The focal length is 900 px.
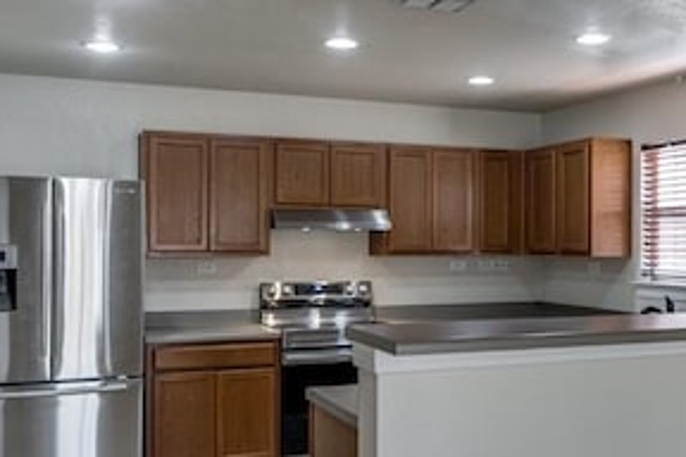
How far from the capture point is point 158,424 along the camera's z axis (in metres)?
5.34

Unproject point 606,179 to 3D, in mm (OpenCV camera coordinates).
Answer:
(1706, -320, 5647)

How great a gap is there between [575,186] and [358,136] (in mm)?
1583

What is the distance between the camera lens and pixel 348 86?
5.84 meters

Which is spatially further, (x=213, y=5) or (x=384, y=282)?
(x=384, y=282)

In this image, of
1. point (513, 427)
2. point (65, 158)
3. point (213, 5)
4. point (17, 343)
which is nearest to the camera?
point (513, 427)

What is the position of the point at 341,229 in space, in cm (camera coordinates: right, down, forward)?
(1, 1, 606)

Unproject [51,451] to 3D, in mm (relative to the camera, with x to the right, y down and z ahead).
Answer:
(-1509, 1177, 5029)

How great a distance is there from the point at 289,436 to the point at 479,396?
3.11m

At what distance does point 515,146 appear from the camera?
6.78m

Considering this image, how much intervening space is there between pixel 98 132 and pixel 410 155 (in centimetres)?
201

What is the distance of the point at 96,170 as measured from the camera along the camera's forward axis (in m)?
5.95

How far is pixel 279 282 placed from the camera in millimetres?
6266

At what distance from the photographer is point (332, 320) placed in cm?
603

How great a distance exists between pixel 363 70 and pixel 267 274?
1712 millimetres

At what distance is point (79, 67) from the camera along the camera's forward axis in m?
5.52

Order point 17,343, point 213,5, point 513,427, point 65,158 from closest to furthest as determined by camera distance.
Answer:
point 513,427 → point 213,5 → point 17,343 → point 65,158

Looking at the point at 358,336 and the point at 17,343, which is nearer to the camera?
the point at 358,336

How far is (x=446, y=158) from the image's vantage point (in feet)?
20.9

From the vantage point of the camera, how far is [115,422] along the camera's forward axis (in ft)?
16.9

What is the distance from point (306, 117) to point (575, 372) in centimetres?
390

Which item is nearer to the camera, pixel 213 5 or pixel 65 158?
pixel 213 5

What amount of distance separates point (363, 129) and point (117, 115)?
161cm
